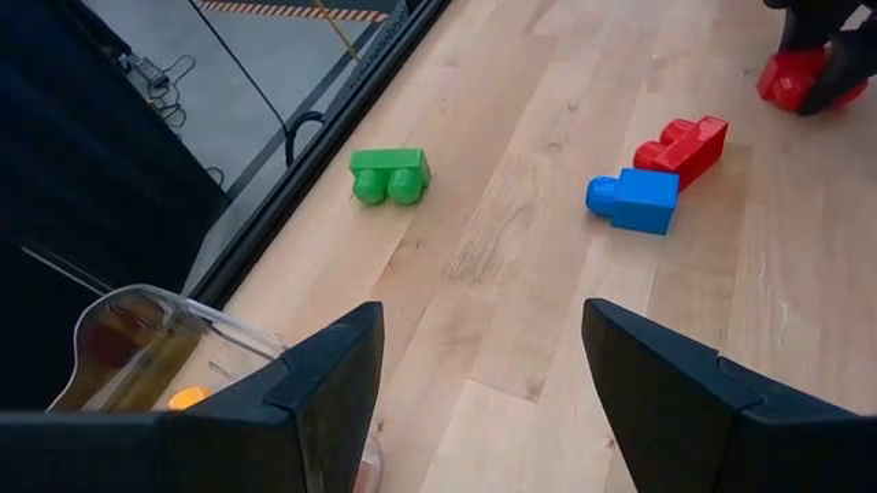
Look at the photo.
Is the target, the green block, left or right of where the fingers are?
Left.
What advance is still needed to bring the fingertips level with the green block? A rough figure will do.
About 28 cm.
